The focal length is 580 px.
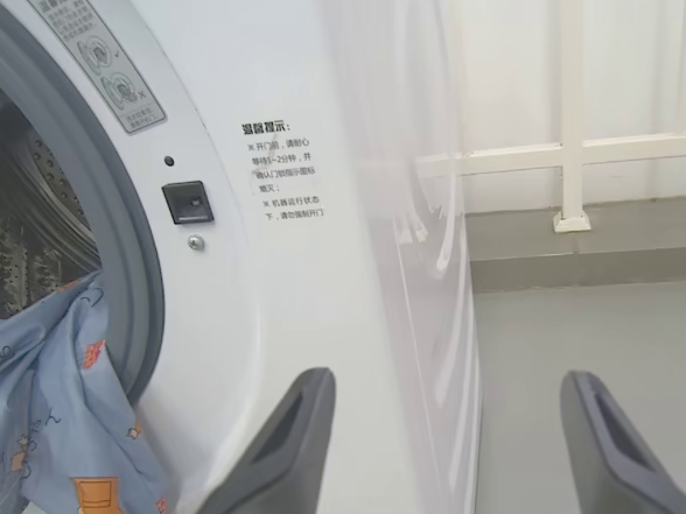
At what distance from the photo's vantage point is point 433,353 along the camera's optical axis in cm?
39.1

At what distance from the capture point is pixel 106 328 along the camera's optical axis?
355 millimetres

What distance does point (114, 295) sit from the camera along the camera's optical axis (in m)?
0.34

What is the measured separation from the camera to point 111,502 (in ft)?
1.11

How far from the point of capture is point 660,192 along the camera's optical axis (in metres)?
1.03

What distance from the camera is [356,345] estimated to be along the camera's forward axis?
0.30 metres

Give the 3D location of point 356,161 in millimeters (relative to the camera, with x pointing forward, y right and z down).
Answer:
(259, 7, -42)

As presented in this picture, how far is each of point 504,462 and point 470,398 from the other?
113mm

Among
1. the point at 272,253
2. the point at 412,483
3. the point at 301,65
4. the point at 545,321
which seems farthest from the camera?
the point at 545,321

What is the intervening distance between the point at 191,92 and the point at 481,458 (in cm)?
56.3

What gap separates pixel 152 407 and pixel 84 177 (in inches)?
6.05

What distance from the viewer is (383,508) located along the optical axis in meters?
0.35

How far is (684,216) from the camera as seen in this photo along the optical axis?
0.97 m

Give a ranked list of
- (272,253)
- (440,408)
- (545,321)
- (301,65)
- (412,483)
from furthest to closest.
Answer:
1. (545,321)
2. (440,408)
3. (412,483)
4. (272,253)
5. (301,65)

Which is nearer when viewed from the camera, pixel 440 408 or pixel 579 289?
pixel 440 408

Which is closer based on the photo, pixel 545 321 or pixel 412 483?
pixel 412 483

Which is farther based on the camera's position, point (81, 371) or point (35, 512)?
point (35, 512)

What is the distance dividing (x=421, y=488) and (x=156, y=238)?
21.1 cm

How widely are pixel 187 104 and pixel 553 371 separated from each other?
66.7 cm

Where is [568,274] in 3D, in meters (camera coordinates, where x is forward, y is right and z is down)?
(0.956, 0.394, 0.030)

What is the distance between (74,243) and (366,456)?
0.50 m

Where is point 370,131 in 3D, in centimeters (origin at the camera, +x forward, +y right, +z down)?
(27.2, 1.3, -5.9)

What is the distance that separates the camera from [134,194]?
312 mm
